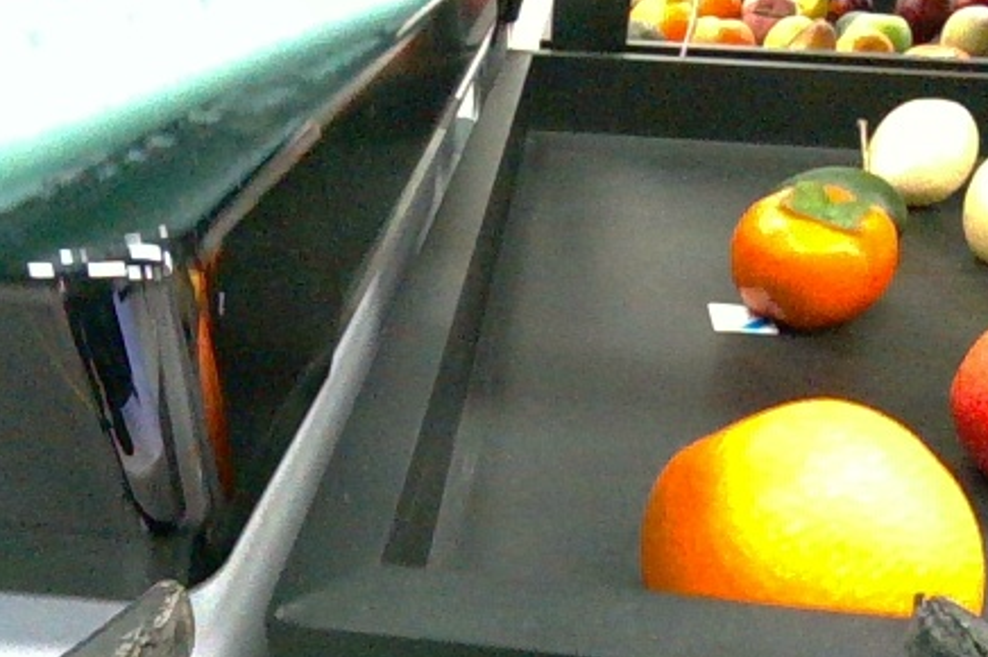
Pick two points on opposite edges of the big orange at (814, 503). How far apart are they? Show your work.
Physical span ≈ 8.2 cm
Edge pixels: (654, 489), (977, 519)
Span in pixels = √((977 − 654)² + (519 − 489)²) = 324 px
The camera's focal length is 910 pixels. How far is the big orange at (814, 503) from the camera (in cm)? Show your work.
Depth = focal length × physical span ÷ span in pixels = 910 × 8.2 ÷ 324 = 23.0 cm
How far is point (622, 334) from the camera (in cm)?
47.8
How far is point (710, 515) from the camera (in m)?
0.232
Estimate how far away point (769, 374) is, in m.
0.443
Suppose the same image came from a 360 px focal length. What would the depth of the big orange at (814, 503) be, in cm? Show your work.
Depth = focal length × physical span ÷ span in pixels = 360 × 8.2 ÷ 324 = 9.1 cm
